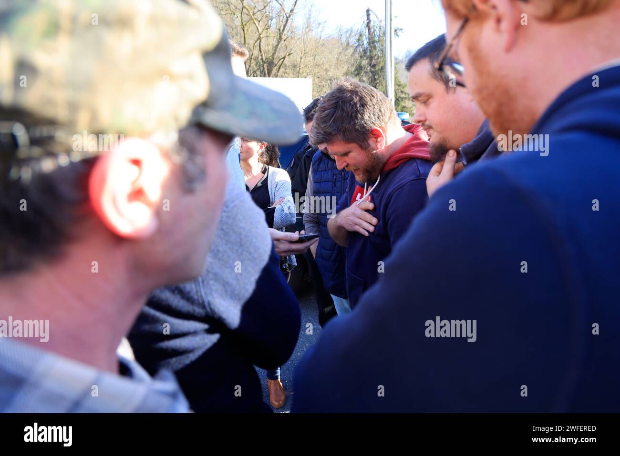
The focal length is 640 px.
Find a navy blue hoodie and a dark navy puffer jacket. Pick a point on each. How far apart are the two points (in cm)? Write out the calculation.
Navy blue hoodie: at (387, 210), depth ≈ 151.1 cm
Dark navy puffer jacket: at (326, 205), depth ≈ 199.4 cm
Gap in the image plane ≈ 13.3 cm
Depth gap = 199.4 - 151.1 = 48.3 cm
Straight-line distance = √(gap in the image plane² + depth gap²) = √(13.3² + 48.3²) = 50.1 cm
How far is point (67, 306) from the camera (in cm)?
79.7
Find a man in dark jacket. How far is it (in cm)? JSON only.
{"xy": [369, 164], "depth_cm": 162.2}
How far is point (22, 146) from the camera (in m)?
0.76
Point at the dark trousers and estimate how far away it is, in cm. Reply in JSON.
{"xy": [320, 292], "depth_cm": 214.0}
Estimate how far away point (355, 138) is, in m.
1.63
